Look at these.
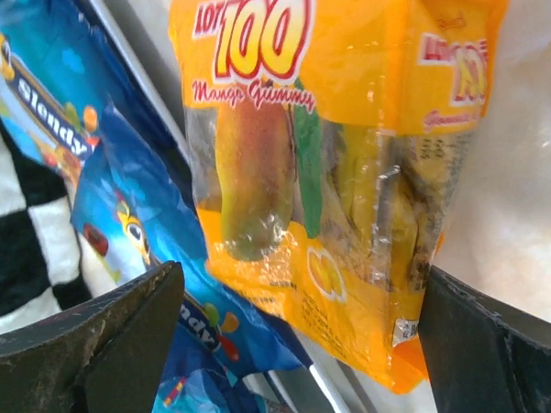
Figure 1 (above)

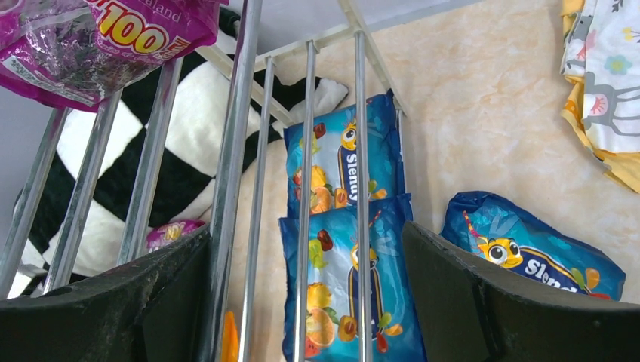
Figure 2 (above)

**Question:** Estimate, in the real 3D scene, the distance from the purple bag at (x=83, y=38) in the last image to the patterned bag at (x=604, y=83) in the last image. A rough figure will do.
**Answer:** 0.49m

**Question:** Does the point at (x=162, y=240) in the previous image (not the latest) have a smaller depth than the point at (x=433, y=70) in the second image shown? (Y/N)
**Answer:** Y

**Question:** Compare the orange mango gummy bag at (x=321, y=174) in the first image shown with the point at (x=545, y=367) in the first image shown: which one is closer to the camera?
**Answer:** the point at (x=545, y=367) in the first image shown

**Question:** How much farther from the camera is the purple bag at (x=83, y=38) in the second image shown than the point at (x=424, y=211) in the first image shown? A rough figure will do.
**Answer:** 0.05m

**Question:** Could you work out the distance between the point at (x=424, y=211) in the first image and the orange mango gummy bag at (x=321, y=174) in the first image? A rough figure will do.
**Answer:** 0.03m

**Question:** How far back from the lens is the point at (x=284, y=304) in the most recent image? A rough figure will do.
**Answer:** 0.45m

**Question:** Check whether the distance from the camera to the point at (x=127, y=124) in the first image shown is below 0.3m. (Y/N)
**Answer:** Y

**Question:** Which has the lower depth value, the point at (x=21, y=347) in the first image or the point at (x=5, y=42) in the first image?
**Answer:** the point at (x=21, y=347) in the first image

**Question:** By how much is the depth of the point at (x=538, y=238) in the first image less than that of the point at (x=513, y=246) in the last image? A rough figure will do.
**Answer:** 0.18m

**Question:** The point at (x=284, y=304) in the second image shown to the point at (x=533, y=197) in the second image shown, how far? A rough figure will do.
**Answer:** 0.34m

